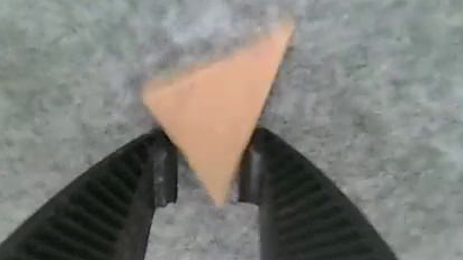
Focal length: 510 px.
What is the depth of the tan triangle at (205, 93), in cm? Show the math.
Physical size ≈ 2.1 cm
Edges: (169, 79), (259, 115)
Size in pixels = √((259 - 169)² + (115 - 79)²) = 97 px
Distance = focal length · physical size / size in pixels = 510 · 2.1 / 97 = 11.0 cm
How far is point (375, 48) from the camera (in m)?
0.114
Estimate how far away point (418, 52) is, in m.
0.115
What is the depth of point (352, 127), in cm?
12.3
